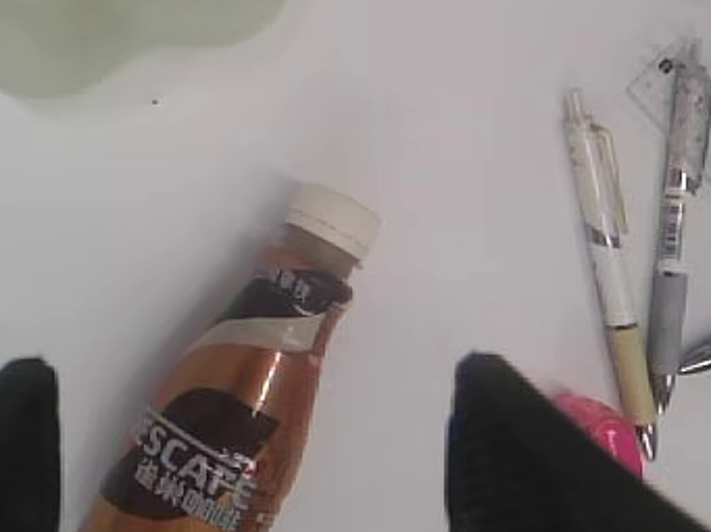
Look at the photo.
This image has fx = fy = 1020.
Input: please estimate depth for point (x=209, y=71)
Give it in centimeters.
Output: Approx. 37.9 cm.
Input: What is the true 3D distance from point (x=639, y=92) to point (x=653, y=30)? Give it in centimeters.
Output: Approx. 2.7 cm.
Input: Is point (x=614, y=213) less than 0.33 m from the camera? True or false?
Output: False.
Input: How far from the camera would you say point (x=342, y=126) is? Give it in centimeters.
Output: Approx. 39.5 cm.
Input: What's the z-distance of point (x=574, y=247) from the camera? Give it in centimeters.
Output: Approx. 42.4 cm.
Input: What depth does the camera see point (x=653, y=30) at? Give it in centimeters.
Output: Approx. 42.7 cm.
